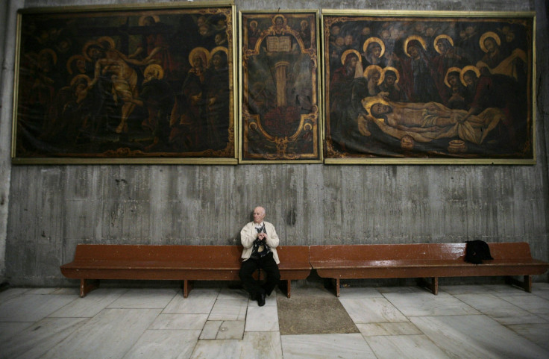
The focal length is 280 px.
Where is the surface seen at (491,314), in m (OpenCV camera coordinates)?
(3.04, 1.89, 3.87)

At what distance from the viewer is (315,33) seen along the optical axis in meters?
5.21

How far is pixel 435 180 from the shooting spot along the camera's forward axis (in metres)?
5.26

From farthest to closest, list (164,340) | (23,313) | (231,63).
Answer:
(231,63) → (23,313) → (164,340)

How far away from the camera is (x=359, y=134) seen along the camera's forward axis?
5191mm

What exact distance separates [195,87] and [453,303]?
566 centimetres

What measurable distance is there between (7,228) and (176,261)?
3250 millimetres

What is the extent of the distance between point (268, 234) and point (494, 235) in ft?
14.1

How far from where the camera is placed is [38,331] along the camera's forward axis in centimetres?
344

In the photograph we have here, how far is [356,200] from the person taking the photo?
17.1 ft

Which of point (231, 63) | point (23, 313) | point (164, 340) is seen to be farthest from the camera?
point (231, 63)

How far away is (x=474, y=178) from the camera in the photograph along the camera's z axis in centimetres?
528

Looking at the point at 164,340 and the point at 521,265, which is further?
the point at 521,265

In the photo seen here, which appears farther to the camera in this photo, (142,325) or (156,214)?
(156,214)

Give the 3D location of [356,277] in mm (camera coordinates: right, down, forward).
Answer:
(1327, 1587, 4492)

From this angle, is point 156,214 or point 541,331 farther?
point 156,214

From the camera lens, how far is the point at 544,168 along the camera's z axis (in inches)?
209

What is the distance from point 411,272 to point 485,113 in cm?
335

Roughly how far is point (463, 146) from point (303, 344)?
4589 millimetres

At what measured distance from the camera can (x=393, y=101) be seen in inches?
205

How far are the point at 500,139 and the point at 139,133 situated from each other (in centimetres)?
683

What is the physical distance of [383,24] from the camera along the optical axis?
17.2 ft

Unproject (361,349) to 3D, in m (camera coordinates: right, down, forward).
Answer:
(0.95, 1.85, 3.01)
